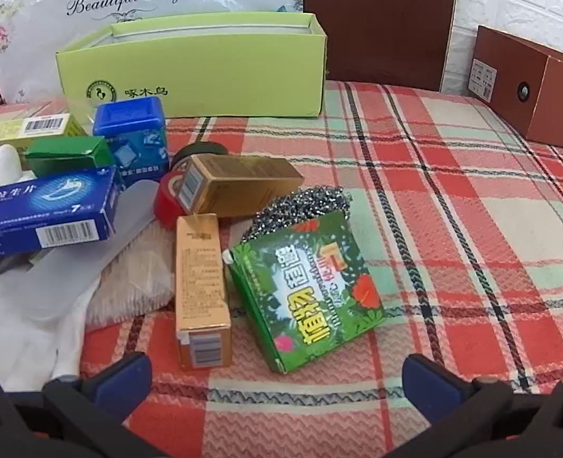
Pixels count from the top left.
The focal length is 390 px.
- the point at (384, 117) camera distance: 40cm
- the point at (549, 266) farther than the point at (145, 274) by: 4cm
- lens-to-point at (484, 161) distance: 35cm
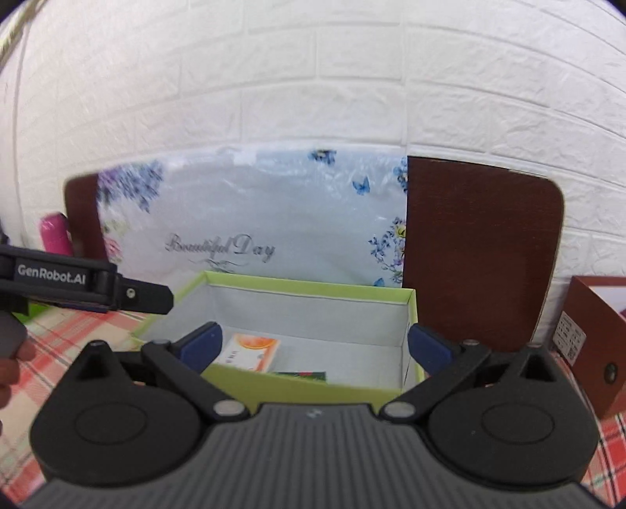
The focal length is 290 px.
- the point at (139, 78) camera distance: 33cm
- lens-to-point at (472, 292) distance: 31cm
